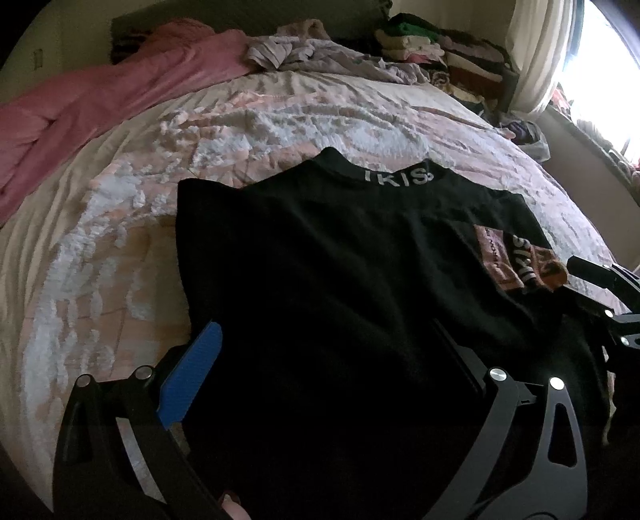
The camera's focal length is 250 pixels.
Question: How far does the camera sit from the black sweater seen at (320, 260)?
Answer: ~5.7 in

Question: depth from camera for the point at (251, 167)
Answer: ~8.8 in

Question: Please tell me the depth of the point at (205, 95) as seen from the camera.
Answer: ~18.5 in

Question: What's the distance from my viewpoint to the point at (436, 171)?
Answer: ~10.1 in

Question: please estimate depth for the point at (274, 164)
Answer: ~9.0 in

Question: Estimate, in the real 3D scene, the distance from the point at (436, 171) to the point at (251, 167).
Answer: ~8.1 in

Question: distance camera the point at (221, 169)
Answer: ~8.9 in

